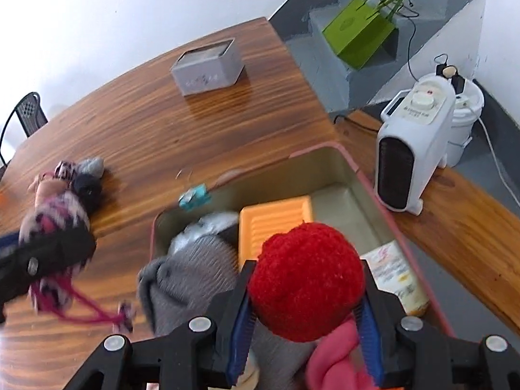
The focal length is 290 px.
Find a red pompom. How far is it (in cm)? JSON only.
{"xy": [306, 284], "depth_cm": 8.9}
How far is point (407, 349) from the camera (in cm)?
6.9
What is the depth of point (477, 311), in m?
0.776
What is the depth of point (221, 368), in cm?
6.4
